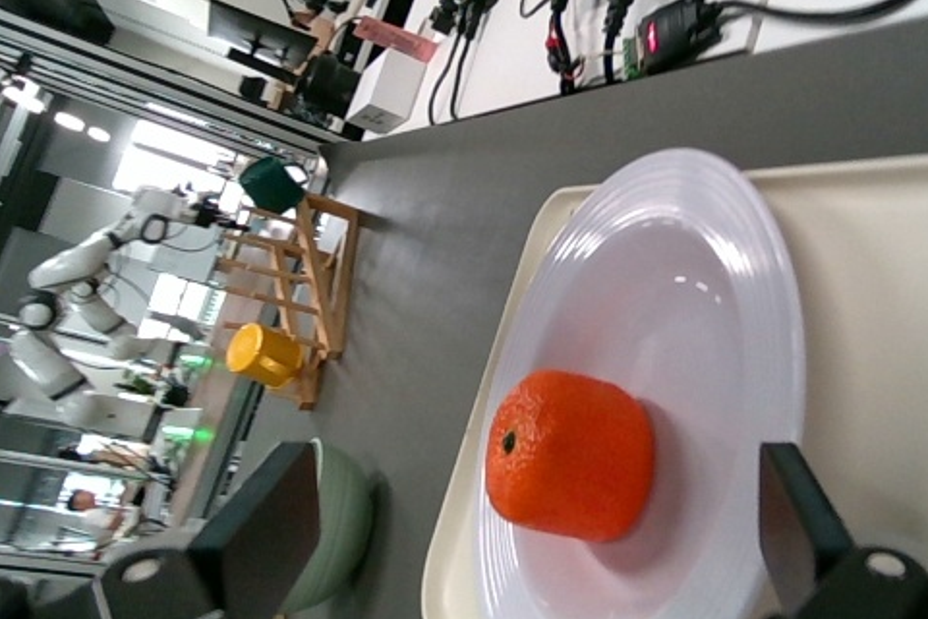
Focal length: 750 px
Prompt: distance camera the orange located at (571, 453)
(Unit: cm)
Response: 28.8 centimeters.

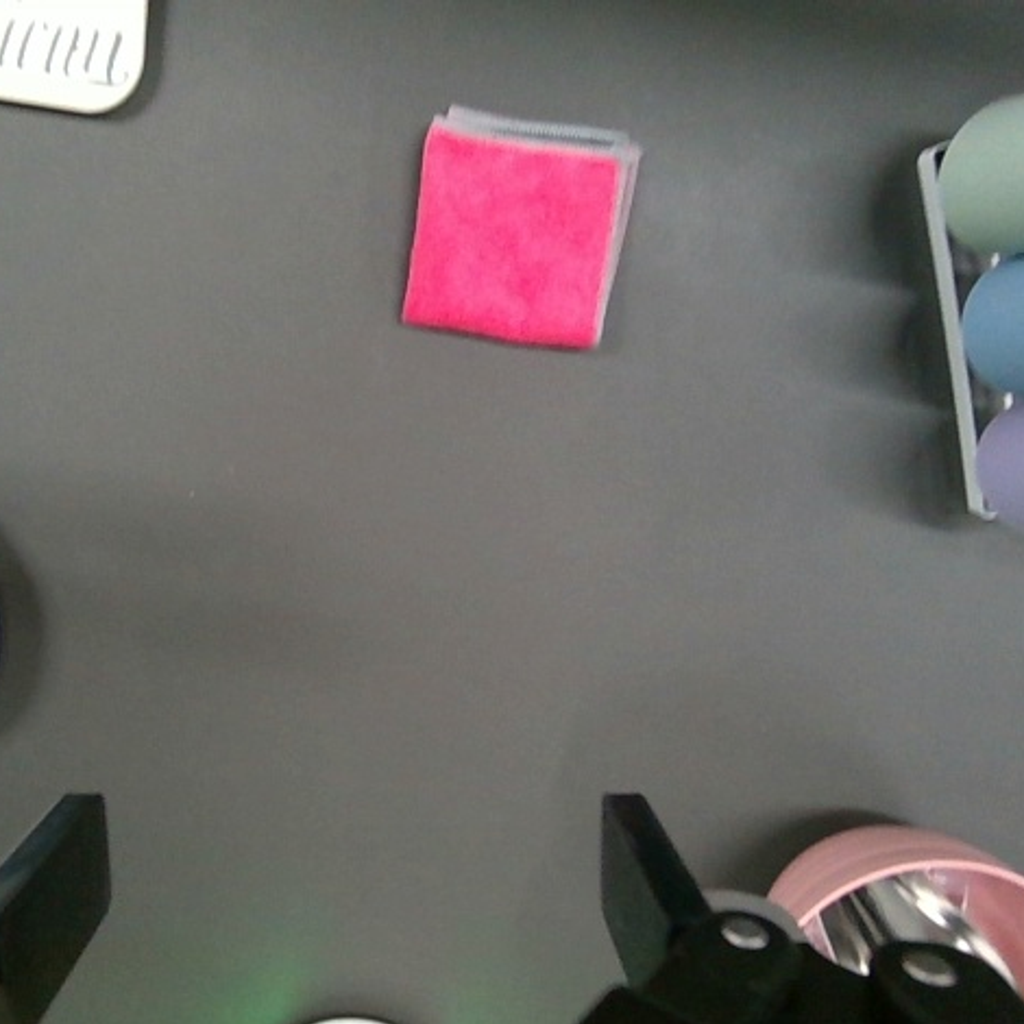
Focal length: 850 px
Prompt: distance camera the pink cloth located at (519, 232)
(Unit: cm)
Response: 49.3 centimeters.

